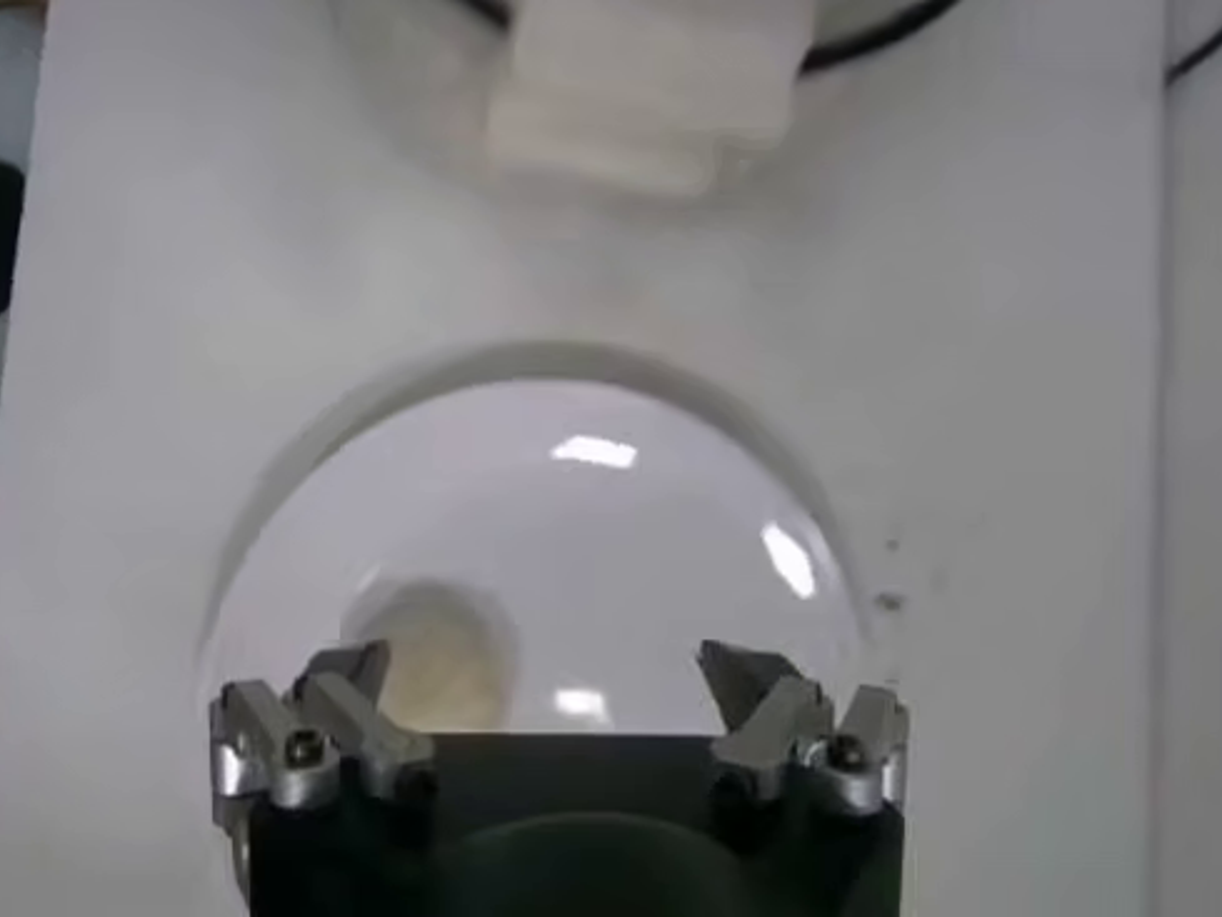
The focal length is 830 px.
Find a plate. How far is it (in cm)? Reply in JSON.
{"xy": [551, 503], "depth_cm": 39.8}
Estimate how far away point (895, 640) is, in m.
0.422
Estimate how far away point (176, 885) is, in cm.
37.7
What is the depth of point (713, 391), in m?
0.420
